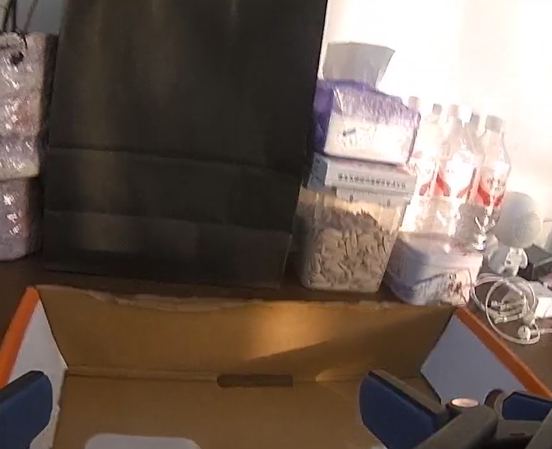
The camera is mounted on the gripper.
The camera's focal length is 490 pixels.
farther from lens, the surface at <235, 399> or the surface at <407, 219> - the surface at <407, 219>
est. distance the surface at <200, 381> to the surface at <235, 399> - 1.2 in
the surface at <64, 132> depth from viewpoint - 17.1 in
the surface at <91, 430> z distance from camera - 10.5 in
